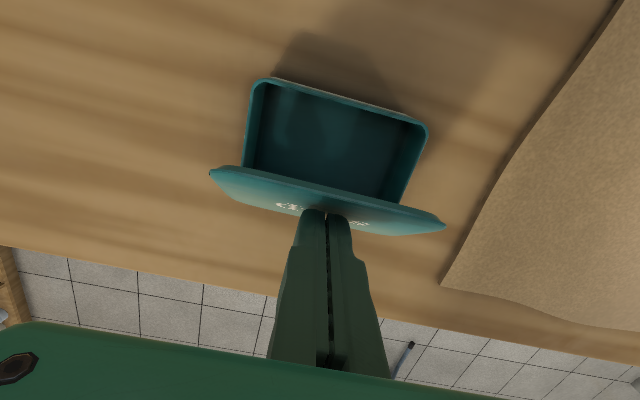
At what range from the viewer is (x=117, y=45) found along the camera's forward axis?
0.520ft

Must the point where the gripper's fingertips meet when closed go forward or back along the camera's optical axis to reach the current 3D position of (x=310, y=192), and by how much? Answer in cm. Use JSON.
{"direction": "back", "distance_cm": 4.9}

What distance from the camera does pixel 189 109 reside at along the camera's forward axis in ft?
0.57

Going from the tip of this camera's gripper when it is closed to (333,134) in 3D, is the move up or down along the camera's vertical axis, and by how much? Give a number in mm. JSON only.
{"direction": "up", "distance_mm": 51}

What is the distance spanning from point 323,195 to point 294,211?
0.169 ft

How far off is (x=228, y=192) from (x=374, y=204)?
2.86 inches

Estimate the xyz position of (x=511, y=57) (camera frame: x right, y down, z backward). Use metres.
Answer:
(0.116, -0.087, -0.161)

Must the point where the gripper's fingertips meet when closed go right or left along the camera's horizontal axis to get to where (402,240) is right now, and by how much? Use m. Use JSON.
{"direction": "right", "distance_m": 0.068}

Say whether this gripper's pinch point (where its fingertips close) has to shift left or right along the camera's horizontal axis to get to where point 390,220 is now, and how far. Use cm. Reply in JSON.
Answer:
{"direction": "right", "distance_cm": 3.0}

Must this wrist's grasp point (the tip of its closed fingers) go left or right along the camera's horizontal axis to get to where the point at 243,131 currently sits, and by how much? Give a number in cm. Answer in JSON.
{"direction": "left", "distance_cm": 5.2}

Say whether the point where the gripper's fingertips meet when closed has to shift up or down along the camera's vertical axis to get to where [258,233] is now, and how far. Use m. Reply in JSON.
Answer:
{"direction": "down", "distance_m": 0.020}

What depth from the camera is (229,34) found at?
156mm

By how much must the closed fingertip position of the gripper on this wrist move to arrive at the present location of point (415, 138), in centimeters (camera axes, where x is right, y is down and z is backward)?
(5.8, -4.4, -1.4)

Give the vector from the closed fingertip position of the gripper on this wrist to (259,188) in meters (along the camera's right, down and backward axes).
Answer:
(-0.024, -0.012, 0.041)

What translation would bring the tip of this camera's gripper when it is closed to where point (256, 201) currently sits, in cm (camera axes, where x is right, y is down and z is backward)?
(-3.4, -0.6, 0.6)

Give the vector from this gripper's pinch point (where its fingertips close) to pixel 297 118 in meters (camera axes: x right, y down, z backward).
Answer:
(-0.015, -0.061, -0.029)

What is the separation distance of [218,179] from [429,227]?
0.09 m

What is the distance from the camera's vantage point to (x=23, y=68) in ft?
0.54

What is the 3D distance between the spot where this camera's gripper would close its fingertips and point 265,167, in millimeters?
66

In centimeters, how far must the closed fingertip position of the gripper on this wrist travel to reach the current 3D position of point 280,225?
7.5
